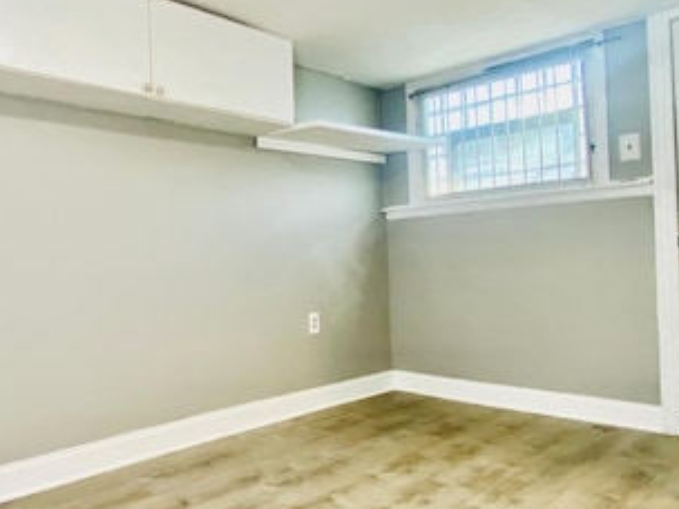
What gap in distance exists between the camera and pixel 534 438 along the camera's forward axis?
3.07 m

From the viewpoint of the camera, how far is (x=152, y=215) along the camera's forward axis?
254 centimetres

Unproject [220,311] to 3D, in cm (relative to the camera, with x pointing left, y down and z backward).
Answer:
(66, 30, -287)

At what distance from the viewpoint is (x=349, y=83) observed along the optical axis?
12.7 ft

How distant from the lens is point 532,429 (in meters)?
3.24

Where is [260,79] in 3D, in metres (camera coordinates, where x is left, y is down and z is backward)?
(0.42, -0.86, -2.71)

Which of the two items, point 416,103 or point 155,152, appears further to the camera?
point 416,103

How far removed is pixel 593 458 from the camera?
9.22 ft

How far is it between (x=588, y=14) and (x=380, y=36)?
983mm

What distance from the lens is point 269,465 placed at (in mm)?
2462

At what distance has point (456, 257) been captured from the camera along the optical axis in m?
3.88

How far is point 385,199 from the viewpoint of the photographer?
410cm

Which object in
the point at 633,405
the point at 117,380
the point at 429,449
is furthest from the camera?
the point at 633,405

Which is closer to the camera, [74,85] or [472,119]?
[74,85]

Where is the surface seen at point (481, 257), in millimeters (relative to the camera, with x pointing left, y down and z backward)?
(-798, 24, -3801)

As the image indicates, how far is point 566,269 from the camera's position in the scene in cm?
356

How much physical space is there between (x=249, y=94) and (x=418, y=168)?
1.67 m

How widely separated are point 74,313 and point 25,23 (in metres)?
1.18

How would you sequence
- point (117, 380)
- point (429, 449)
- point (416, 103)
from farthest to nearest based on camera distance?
point (416, 103)
point (429, 449)
point (117, 380)

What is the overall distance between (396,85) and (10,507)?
3493 mm

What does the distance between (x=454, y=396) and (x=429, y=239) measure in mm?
1027

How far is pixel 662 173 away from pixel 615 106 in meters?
0.43

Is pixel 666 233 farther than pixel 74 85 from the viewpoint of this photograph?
Yes
